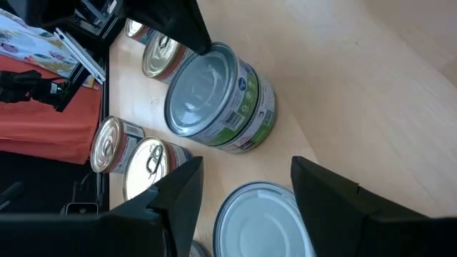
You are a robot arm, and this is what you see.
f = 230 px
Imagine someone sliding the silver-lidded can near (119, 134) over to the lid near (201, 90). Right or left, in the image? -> right
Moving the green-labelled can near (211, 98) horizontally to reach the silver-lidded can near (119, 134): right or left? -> left
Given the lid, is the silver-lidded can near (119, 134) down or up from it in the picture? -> down
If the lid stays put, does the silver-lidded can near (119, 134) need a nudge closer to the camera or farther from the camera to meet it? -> closer
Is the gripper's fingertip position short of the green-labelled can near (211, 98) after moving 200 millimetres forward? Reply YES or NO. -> NO
